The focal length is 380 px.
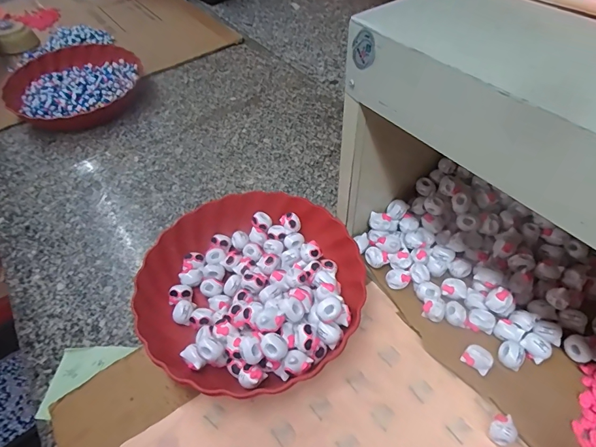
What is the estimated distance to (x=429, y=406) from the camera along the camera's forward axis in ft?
1.19

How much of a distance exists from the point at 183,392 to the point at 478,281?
32.7 cm

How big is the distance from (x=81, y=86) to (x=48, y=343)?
474mm

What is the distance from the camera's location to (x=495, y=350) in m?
0.38

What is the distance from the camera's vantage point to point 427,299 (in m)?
0.40

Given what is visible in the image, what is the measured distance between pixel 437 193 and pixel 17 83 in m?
0.75

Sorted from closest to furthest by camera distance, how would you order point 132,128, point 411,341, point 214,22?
point 411,341
point 132,128
point 214,22

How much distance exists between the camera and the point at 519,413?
35.0 cm

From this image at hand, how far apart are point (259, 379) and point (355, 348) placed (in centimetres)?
11.1

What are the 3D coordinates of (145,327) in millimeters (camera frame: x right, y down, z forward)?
(-151, 103, 379)

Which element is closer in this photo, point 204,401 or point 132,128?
point 204,401

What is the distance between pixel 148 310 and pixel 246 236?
14.3 cm

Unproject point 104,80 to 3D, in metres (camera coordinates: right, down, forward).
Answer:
(-0.358, -0.264, 0.707)

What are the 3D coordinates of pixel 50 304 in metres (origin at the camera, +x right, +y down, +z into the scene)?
(-0.295, 0.097, 0.456)

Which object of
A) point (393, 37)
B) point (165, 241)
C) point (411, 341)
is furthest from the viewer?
point (165, 241)

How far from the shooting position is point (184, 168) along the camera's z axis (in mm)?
607

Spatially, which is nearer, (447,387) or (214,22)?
(447,387)

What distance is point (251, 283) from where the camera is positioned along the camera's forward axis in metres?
0.41

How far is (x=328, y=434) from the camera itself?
1.158 feet

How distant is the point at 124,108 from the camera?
0.69 m

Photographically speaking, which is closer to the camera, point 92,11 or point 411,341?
point 411,341

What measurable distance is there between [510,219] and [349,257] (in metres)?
0.19

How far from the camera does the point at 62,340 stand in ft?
1.40
